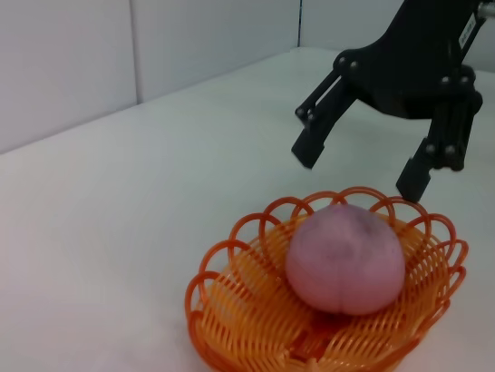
Which side of centre, right or left, is the only one the peach is present in?
(A) right
(B) left
A
From which side should air be blown at the peach to move it toward the photo's middle, left or right?
(A) right
(B) left
A
